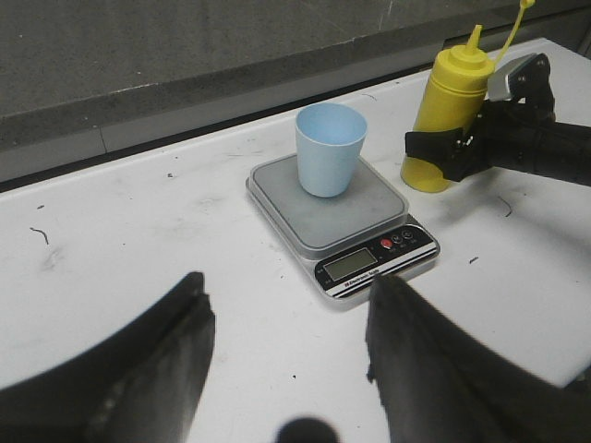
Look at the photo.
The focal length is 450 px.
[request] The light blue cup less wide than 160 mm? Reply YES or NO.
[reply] YES
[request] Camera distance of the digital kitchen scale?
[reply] 470 mm
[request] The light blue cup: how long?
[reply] 101 mm
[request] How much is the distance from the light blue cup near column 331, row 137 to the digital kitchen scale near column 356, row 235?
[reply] 114 mm
